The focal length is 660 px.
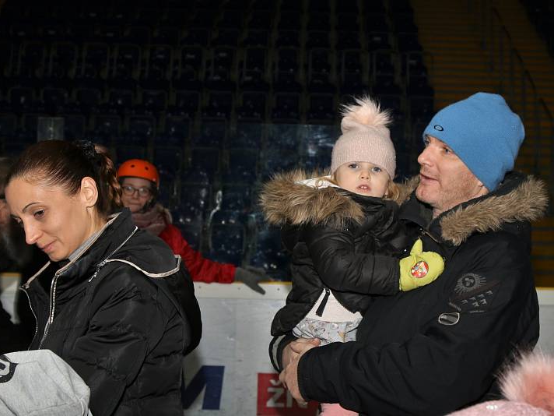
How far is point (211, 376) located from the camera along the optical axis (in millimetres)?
3999

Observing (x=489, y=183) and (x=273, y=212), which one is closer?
(x=489, y=183)

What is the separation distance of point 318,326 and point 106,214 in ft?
2.87

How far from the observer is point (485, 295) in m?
1.54

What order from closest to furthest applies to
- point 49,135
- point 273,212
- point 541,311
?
1. point 273,212
2. point 541,311
3. point 49,135

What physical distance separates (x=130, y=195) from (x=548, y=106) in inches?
321

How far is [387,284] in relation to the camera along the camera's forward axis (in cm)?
198

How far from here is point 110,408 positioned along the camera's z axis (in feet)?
4.64

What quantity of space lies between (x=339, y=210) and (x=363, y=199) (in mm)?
150

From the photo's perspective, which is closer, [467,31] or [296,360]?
[296,360]

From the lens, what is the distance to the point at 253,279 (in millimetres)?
4123

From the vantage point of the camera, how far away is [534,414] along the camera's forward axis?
0.94m

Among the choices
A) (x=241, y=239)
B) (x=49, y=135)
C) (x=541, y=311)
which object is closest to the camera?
(x=541, y=311)

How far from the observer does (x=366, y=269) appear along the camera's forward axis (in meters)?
2.05

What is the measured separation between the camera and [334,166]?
265 centimetres

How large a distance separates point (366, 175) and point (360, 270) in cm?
57

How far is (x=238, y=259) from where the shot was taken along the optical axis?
7093 millimetres

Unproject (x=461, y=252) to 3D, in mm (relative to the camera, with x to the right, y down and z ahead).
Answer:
(478, 114, 1716)

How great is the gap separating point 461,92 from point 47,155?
1002 centimetres

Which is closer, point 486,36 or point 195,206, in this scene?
point 195,206

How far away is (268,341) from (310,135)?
439 cm

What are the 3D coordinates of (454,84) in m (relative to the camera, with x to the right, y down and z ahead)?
(2.97, -2.07, 11.07)

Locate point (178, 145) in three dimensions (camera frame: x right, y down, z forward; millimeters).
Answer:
(-1329, -846, 8874)
